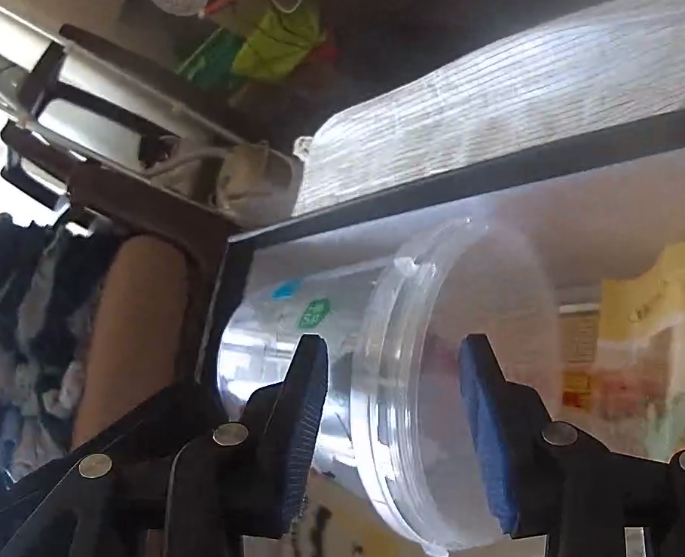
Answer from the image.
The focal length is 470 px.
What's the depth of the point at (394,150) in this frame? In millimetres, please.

341 millimetres

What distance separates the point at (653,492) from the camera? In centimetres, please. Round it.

6 centimetres

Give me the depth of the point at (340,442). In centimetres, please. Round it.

14 centimetres

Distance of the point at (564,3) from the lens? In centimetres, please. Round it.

64 centimetres

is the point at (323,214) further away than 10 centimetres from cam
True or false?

True

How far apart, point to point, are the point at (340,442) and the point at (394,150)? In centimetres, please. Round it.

26 centimetres

